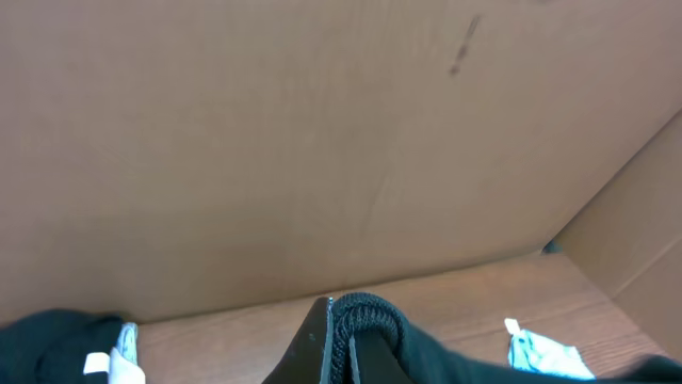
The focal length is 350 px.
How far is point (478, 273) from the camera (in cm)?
90.4
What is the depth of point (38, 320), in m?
0.52
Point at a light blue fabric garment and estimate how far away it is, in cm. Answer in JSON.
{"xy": [540, 356], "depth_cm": 70.0}
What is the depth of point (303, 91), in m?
0.41
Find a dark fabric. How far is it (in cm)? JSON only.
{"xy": [363, 320], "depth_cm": 7.8}
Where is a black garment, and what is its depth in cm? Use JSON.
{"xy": [48, 341], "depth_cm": 50.2}
